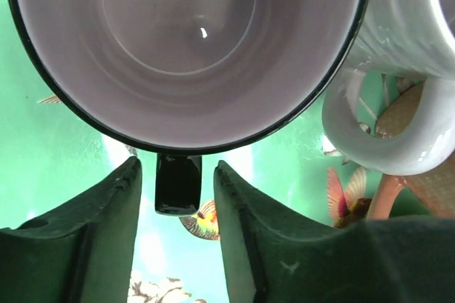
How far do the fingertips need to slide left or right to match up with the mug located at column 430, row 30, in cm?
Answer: 7.0 centimetres right
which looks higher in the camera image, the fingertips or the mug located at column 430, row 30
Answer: the mug located at column 430, row 30
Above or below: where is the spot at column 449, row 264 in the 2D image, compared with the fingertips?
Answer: below
